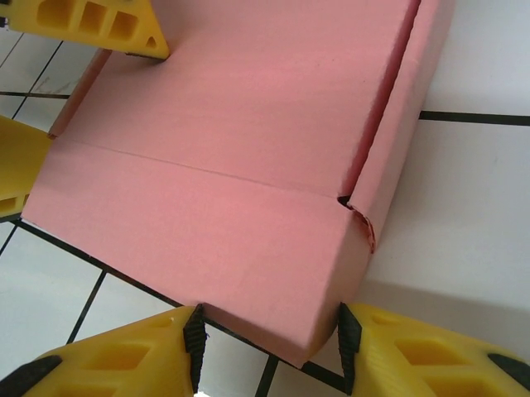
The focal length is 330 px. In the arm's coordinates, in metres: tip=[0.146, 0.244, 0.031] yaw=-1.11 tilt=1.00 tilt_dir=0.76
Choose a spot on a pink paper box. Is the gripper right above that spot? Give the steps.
Pink paper box: at (199, 167)
Where the gripper would land: (272, 322)
Error right in the picture ≈ -0.019 m
Error up in the picture ≈ 0.050 m
Picture right, in the arm's axes = (cos(yaw), sin(yaw)) = (cos(-1.11), sin(-1.11)) = (0.445, -0.896)
Picture up, in the arm's axes = (-sin(yaw), cos(yaw)) = (0.896, 0.445)
Move = error right * picture right + error up * picture up = -0.019 * (0.445, -0.896) + 0.050 * (0.896, 0.445) = (0.036, 0.039) m
New position = tip + move = (0.146, 0.244) + (0.036, 0.039) = (0.182, 0.283) m
Distance to move = sqrt(0.036^2 + 0.039^2) = 0.053 m
Lined up (within 0.02 m)? 0.053 >= 0.02, so no
